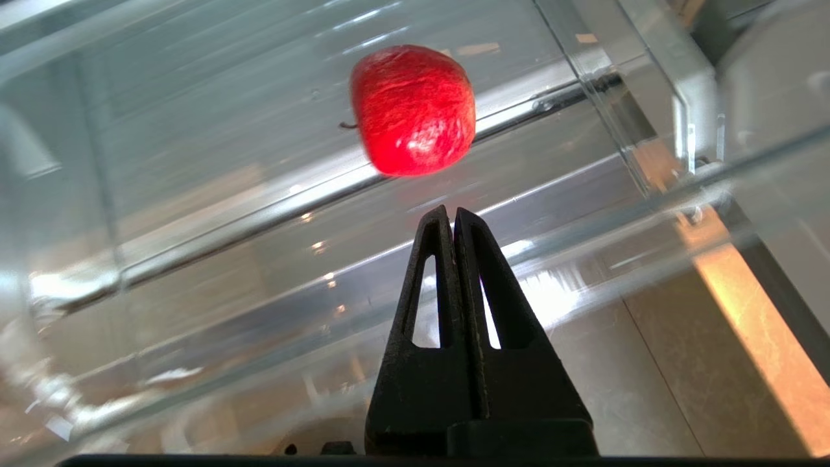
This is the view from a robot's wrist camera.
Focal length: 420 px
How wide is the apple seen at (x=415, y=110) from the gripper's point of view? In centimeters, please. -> Best guess: 7.4 cm.
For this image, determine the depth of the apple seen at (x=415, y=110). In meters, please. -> The camera is 0.231 m from the apple seen at (x=415, y=110).
